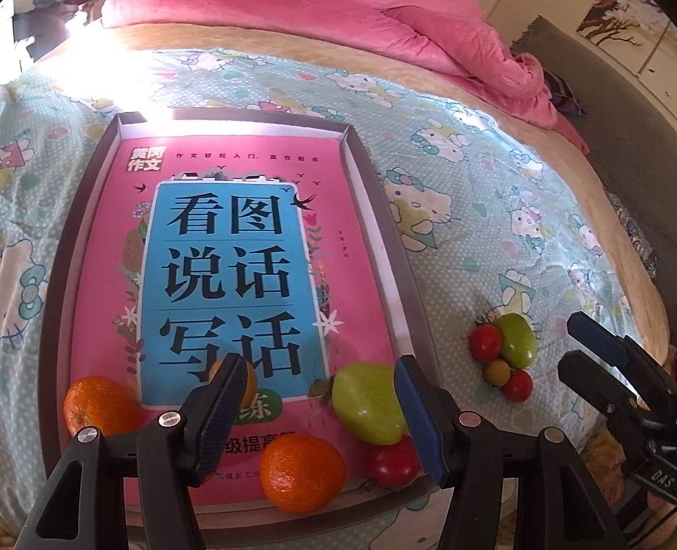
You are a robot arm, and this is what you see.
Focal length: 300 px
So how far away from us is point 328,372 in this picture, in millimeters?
175 mm
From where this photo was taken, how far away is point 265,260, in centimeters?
19.6 cm
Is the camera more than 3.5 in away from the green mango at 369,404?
yes
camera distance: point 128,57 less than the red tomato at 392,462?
no
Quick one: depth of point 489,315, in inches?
10.3 in
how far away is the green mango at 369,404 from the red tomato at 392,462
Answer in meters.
0.038 m
